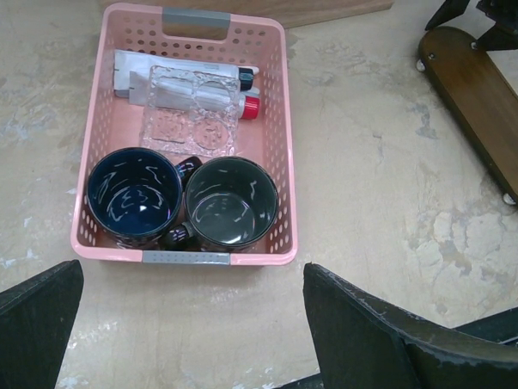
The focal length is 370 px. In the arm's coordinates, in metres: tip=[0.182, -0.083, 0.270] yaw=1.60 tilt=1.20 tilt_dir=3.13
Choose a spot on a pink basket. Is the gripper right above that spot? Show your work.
Pink basket: pixel (252, 46)
Spot straight below the gripper: (178, 318)
Error right in the image ≈ 0.081 m
Error up in the image ≈ 0.325 m
Image right, in the arm's axes = (cos(yaw), sin(yaw)) = (cos(1.60), sin(1.60)) = (-0.029, 1.000)
Image up, in the arm's axes = (-sin(yaw), cos(yaw)) = (-1.000, -0.029)
Move = error right × image right + error up × image up = 0.081 × (-0.029, 1.000) + 0.325 × (-1.000, -0.029) = (-0.327, 0.072) m
New position = tip + move = (0.182, -0.083) + (-0.327, 0.072) = (-0.145, -0.011) m
Distance to move = √((-0.327)² + 0.072²) = 0.335 m
Lined up (within 0.02 m)? 0.335 ≥ 0.02, so no
